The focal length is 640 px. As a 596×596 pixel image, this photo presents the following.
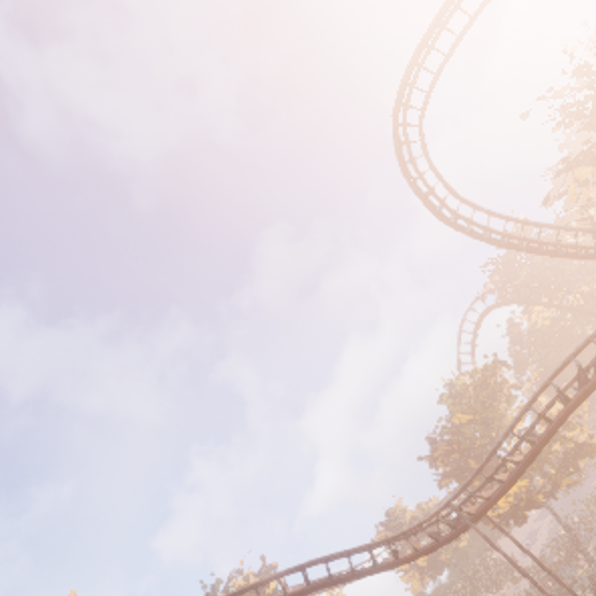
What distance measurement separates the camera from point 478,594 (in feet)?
194

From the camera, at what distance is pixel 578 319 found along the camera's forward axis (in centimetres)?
7535

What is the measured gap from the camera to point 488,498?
22433 mm

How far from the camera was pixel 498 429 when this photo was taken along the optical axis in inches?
1681

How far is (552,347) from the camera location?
234 ft

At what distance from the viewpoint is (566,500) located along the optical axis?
209ft

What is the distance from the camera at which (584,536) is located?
48.8 metres

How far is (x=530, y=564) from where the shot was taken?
53003mm

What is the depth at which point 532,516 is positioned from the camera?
70004 mm
